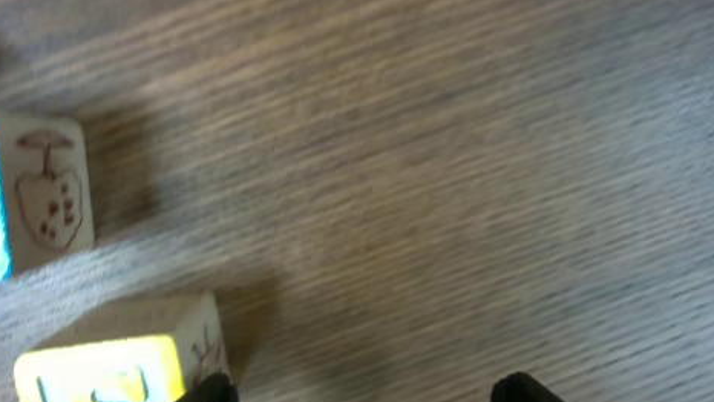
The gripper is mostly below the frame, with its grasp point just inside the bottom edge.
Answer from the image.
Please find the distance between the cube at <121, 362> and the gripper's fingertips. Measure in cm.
4.7 centimeters.
